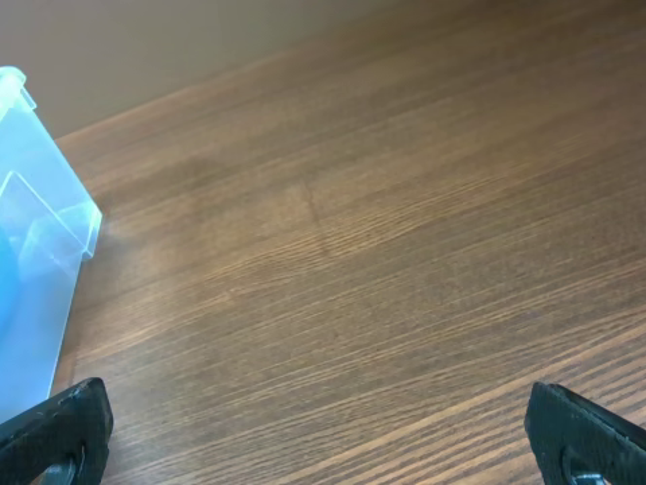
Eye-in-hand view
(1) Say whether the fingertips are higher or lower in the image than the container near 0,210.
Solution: lower
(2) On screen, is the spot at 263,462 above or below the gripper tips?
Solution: below
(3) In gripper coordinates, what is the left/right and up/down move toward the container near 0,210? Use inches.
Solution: 8.3 to the left; 1.0 down
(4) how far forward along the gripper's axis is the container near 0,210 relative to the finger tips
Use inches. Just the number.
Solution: 7.2
